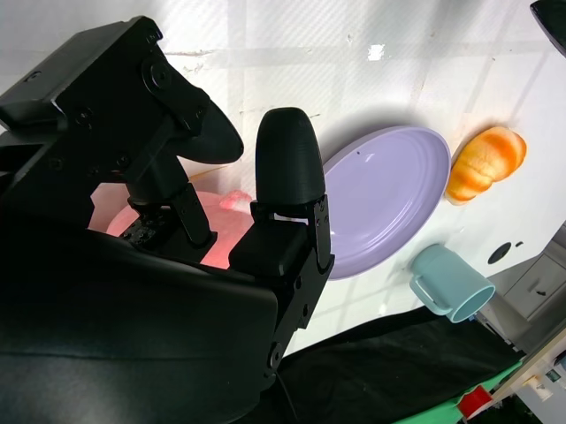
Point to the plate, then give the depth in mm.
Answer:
[398,189], 395 mm

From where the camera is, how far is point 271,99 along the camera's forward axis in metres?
0.264

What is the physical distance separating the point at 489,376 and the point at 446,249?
683mm

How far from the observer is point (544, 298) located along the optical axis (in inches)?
72.02

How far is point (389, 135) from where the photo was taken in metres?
0.331

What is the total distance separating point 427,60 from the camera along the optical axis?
0.307 meters

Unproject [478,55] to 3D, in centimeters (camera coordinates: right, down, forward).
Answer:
(18.5, -15.3, 33.1)

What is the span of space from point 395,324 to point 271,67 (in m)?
0.928

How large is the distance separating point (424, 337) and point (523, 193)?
0.585 m

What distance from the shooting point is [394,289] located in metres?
0.572

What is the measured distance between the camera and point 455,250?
0.585 m

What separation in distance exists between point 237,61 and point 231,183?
9.9 centimetres

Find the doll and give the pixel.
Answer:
(225, 230)

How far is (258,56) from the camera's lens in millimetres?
239

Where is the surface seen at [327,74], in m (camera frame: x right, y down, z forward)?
(0.033, -0.110, 0.272)

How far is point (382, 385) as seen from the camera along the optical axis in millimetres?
882

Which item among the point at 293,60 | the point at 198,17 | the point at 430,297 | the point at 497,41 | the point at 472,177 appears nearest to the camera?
the point at 198,17

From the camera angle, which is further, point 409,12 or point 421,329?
point 421,329

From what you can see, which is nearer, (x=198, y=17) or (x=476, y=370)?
(x=198, y=17)
